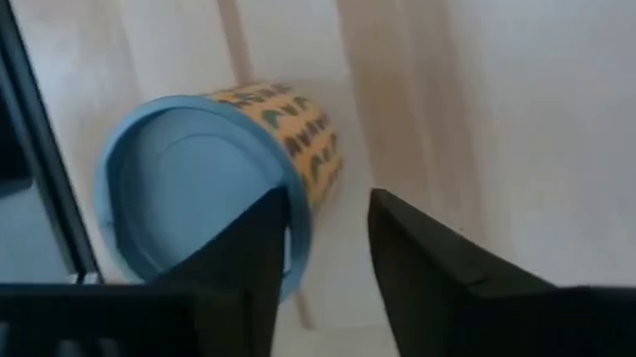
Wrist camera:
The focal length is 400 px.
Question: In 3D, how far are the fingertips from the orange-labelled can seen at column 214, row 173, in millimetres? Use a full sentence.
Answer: The distance separating the orange-labelled can seen at column 214, row 173 from the fingertips is 33 mm.

